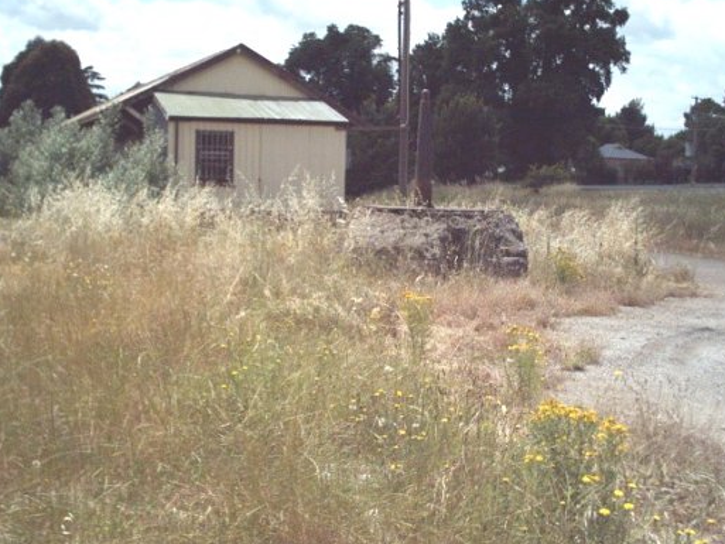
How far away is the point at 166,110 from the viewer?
20375 mm

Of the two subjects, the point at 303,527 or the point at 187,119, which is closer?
the point at 303,527

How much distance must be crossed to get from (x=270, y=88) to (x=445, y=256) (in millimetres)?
15726

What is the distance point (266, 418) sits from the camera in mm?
3543

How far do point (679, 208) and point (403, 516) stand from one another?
2150cm

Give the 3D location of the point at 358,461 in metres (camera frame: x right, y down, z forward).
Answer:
(-0.02, 0.80, 3.46)

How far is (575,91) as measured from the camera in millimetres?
47826

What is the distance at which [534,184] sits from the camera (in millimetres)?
32565

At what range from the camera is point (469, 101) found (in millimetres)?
39434

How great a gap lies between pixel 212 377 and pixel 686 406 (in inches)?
111

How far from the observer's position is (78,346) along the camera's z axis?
14.0 feet

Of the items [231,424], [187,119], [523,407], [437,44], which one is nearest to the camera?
[231,424]

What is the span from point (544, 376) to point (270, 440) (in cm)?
239

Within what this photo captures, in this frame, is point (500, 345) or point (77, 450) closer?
point (77, 450)

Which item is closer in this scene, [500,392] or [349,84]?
[500,392]

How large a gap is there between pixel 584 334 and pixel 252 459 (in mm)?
4641

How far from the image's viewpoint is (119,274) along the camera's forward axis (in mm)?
5908

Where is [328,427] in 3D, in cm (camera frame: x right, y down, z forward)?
(-15, 68, 357)

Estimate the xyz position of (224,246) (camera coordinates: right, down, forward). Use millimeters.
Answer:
(-1235, -227, 7229)

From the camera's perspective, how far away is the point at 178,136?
811 inches

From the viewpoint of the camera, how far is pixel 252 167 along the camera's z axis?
849 inches

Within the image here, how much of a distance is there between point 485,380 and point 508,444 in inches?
52.7

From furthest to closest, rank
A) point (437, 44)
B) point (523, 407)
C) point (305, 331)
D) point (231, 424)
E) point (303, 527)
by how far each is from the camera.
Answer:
1. point (437, 44)
2. point (305, 331)
3. point (523, 407)
4. point (231, 424)
5. point (303, 527)
